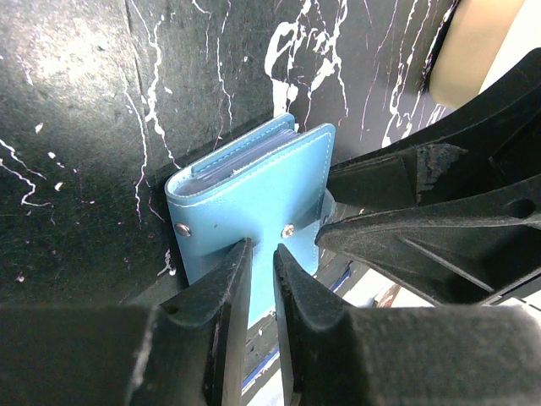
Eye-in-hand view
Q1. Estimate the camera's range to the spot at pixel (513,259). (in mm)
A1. Approx. 140 millimetres.

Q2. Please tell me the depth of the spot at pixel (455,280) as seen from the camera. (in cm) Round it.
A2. Approx. 16 centimetres.

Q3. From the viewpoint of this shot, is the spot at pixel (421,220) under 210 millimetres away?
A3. Yes.

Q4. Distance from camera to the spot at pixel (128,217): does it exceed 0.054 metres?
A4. Yes.

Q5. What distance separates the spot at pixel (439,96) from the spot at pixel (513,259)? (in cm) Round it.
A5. Approx. 19 centimetres.

